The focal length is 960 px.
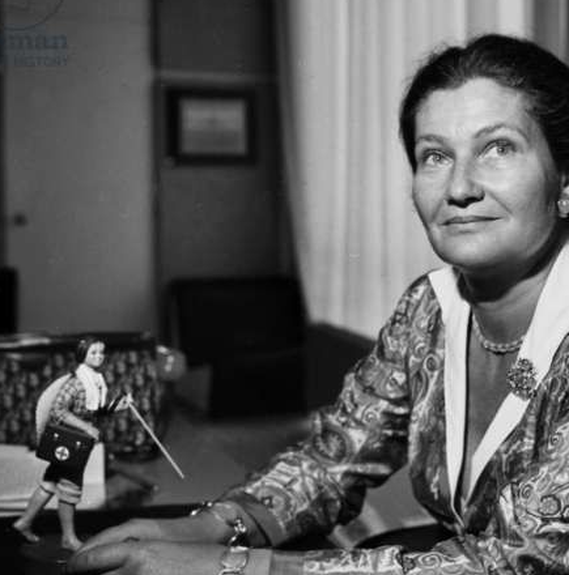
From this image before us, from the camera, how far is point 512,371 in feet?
4.04

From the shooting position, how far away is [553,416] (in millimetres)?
1165

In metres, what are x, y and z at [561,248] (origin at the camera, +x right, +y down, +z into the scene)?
(0.38, -0.05, 1.30)

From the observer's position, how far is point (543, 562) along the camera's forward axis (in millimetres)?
1004

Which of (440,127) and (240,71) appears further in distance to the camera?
(240,71)

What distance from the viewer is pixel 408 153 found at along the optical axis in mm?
1391

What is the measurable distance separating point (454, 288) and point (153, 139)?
3.49 feet

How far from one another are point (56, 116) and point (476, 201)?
1170mm

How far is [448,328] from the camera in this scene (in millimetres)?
1384

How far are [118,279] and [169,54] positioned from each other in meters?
0.56

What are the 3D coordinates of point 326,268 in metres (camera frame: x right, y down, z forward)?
(0.11, -0.05, 2.59)

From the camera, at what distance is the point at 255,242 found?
252 centimetres

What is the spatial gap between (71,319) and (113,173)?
0.36 m

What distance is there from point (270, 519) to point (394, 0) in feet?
5.25

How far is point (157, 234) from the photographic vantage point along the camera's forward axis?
240 centimetres

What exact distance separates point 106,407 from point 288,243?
1.46 meters

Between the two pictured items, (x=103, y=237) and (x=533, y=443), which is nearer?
(x=533, y=443)

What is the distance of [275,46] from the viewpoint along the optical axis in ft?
8.23

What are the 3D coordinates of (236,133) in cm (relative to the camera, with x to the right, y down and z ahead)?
(-12, -40, 247)

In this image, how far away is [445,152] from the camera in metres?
1.25
